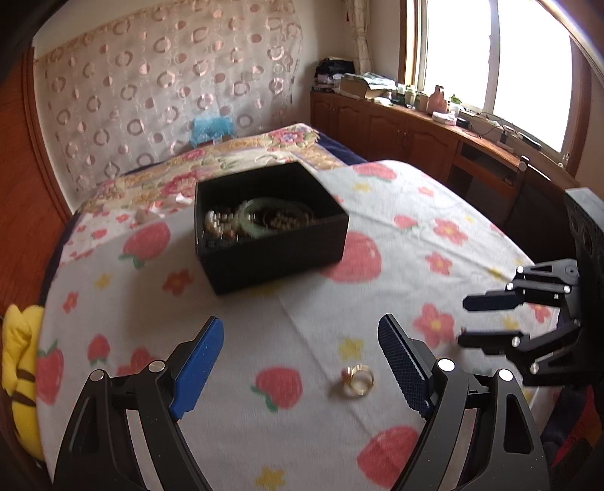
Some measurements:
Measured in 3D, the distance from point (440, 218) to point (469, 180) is 143.2 cm.
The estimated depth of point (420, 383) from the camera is 6.4 cm.
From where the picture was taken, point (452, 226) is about 27.4 cm away.
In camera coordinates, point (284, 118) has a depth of 188.6 cm.
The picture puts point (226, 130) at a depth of 165.1 cm.
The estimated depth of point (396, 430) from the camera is 11.8 cm.
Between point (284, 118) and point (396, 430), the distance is 226.9 cm.
